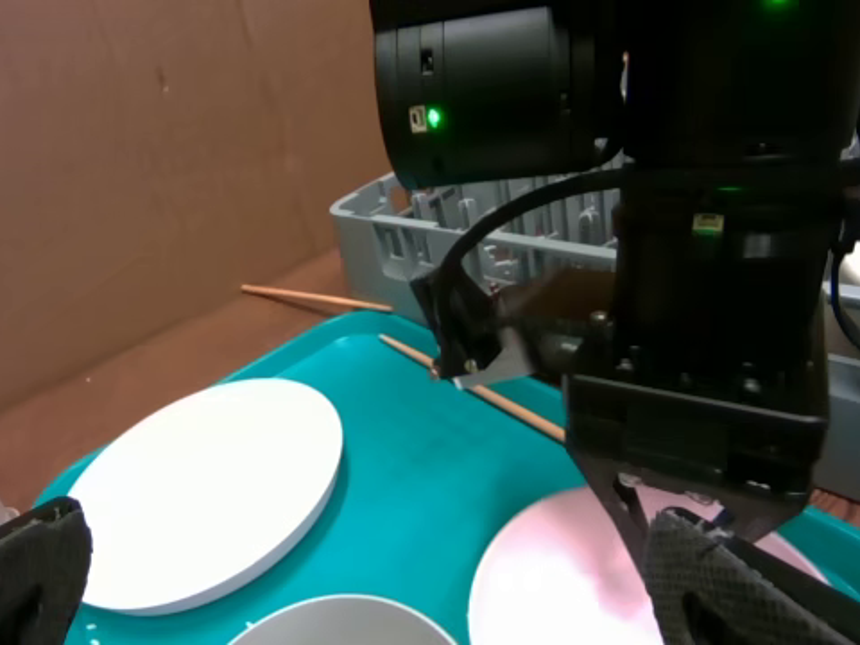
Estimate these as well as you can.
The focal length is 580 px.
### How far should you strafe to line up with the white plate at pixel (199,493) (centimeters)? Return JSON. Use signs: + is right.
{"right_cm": -10.8}

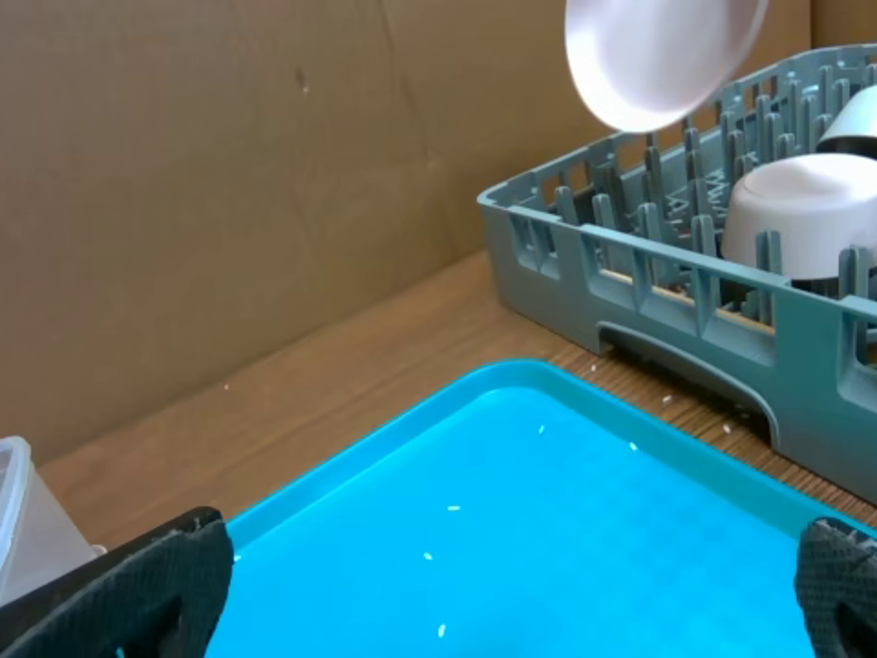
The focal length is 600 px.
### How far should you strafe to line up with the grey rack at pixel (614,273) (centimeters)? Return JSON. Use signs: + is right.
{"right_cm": 6.6}

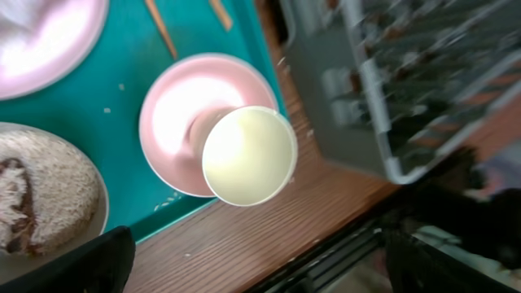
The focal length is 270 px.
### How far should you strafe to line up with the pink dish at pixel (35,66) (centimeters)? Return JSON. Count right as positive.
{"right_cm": -16.2}

